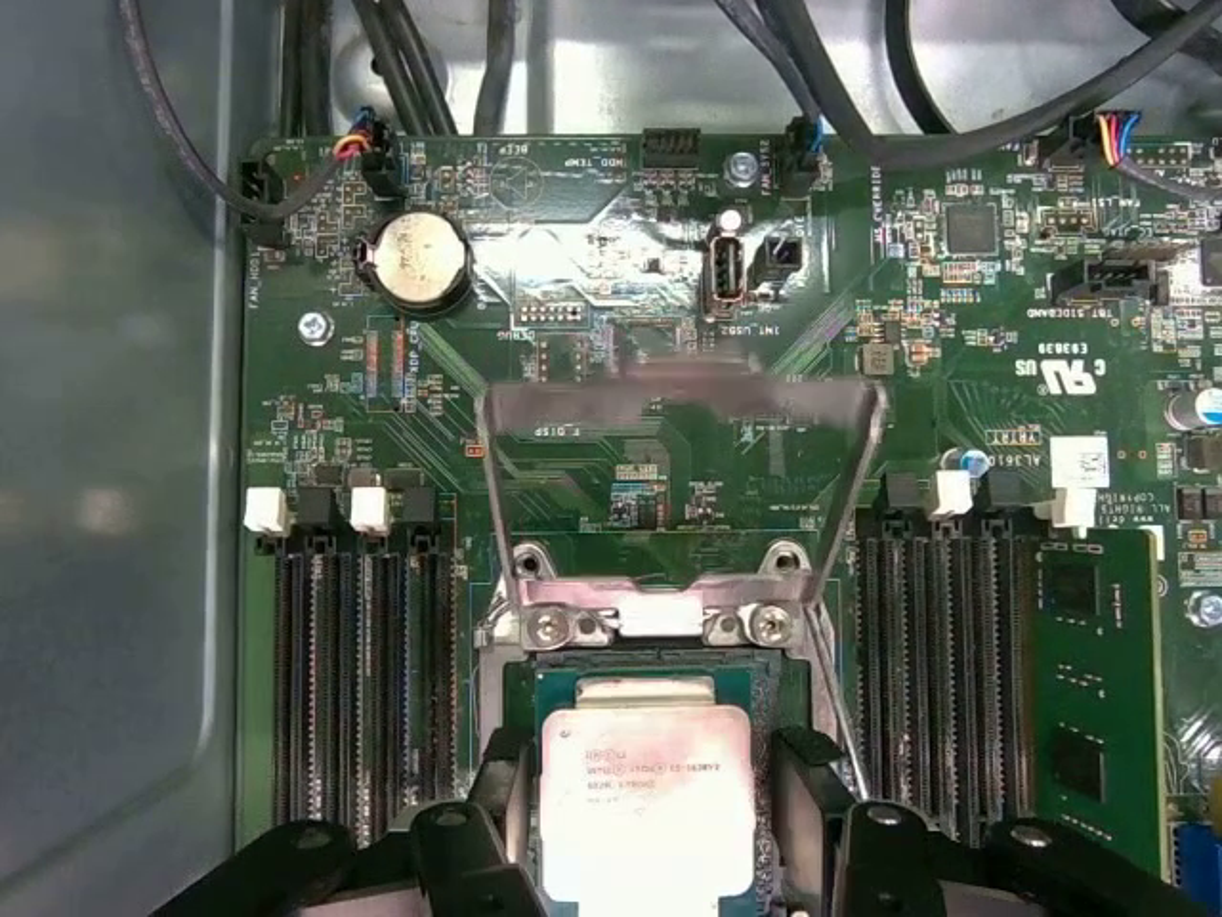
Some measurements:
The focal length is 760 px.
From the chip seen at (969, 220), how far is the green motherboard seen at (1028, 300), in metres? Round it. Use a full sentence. Going straight from the chip seen at (969, 220) to the green motherboard seen at (1028, 300) covers 0.02 m.
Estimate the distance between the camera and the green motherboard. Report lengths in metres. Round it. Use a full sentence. The estimated depth of the green motherboard from the camera is 0.17 m.
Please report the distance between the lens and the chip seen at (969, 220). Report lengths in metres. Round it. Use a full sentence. Looking through the camera, the chip seen at (969, 220) is about 0.17 m away.
